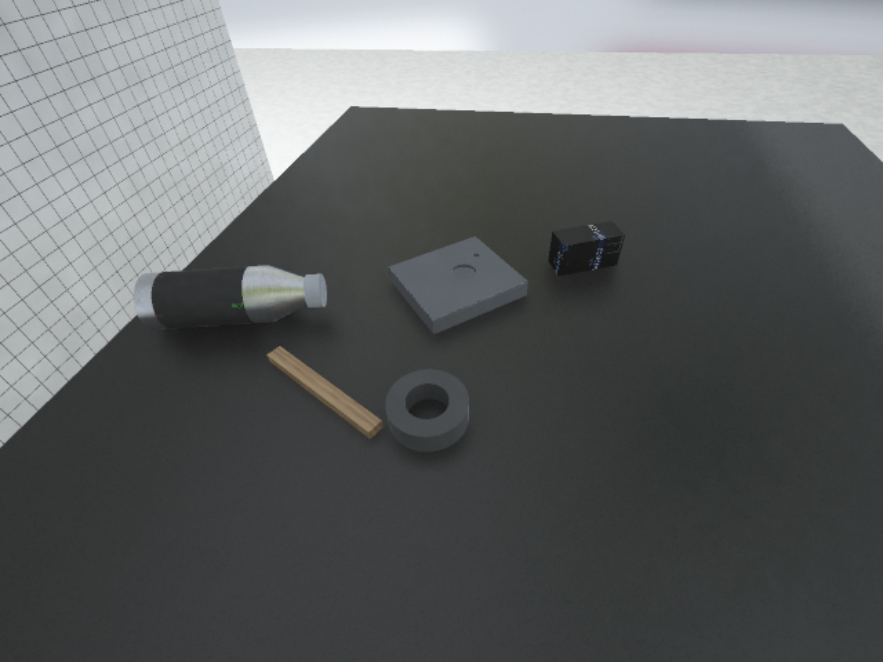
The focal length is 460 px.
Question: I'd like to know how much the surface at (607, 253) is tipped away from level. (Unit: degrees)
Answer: 90

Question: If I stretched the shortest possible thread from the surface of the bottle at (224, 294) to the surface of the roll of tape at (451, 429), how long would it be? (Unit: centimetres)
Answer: 11.4

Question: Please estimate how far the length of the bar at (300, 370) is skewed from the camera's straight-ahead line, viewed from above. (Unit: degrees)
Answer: 48

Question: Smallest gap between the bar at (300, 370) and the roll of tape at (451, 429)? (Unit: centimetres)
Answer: 0.4

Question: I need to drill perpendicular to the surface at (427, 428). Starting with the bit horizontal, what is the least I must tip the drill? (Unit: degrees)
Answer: 90

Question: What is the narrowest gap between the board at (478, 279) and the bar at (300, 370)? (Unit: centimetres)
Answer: 9.7

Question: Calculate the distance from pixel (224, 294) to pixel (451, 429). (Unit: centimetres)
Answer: 22.9

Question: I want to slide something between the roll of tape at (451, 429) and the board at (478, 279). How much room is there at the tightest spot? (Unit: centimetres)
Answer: 5.7

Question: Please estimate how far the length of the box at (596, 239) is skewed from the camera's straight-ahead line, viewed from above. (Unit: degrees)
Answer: 79

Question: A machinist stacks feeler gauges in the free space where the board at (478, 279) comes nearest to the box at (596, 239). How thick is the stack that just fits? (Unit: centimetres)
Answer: 4.4

